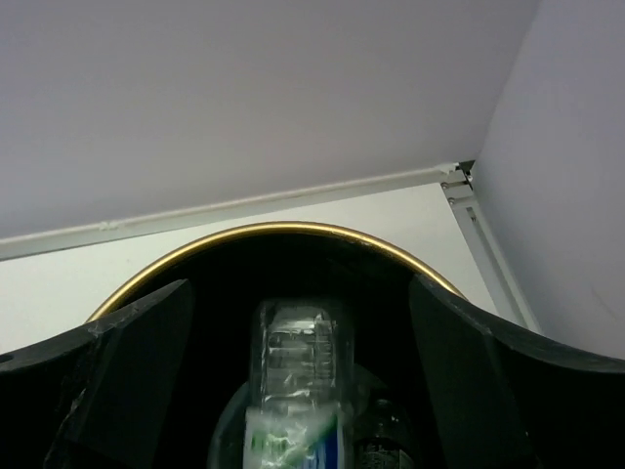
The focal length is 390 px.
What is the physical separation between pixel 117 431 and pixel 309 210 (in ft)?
1.549

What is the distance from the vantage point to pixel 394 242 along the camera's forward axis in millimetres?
519

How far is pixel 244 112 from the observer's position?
0.457 meters

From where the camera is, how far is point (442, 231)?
0.531m

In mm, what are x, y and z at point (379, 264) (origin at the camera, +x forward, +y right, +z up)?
(208, 35, -14)

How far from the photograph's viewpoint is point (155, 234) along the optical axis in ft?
1.776

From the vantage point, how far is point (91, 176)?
1.612 feet

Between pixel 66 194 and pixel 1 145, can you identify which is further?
pixel 66 194

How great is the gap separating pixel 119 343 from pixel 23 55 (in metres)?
0.397

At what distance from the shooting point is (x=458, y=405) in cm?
10.2

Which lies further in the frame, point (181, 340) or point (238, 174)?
point (238, 174)

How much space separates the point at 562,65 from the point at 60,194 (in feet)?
2.008

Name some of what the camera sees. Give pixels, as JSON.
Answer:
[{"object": "labelled bottle", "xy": [298, 382]}]

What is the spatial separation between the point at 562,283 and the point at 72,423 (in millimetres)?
489

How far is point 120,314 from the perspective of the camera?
0.107 meters

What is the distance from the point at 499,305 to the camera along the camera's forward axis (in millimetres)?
479

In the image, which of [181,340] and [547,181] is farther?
[547,181]

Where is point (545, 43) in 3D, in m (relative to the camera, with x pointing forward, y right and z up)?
(0.401, 0.243, 0.204)
